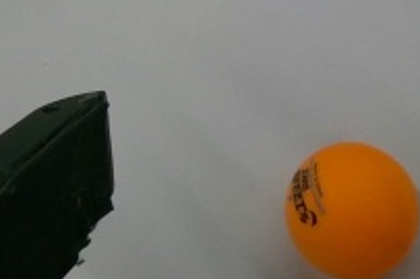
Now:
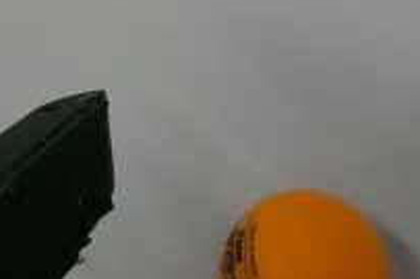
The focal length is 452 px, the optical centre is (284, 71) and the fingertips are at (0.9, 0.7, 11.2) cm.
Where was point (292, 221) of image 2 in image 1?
[346, 159]
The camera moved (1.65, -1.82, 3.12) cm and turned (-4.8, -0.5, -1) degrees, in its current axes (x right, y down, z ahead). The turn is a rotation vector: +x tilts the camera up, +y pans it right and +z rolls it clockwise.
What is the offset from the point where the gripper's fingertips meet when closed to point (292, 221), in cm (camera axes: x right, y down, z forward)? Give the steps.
Same point in image 1: (346, 159)
Lens distortion: small
Without the rotation = (346, 159) rotated by (4.8, 0.5, 1) degrees = (348, 121)
Parallax in y = 121 − 221 = -100 px
Pixels from centre = 121 − 71 = 50 px
Depth = (focal length × move down − pixels from centre × move ahead) ÷ parallax = (452 × (-1.82) − 50 × 3.12) ÷ (-100) = (-822.64 − 156) ÷ (-100) = -978.64 ÷ (-100) = 9.8 cm
Right of the camera = (x − centre x) × depth ÷ focal length = (292 − 284) × 9.8 ÷ 452 = 0.2 cm
Down from the camera = (y − centre y) × depth ÷ focal length = (221 − 71) × 9.8 ÷ 452 = 3.3 cm
From the fingertips = (right, down, depth) − fingertips = (0.2, 3.3, 9.8) − (0.9, 0.7, 11.2) = (-0.7, 2.6, -1.4) cm
Between the fingers? no
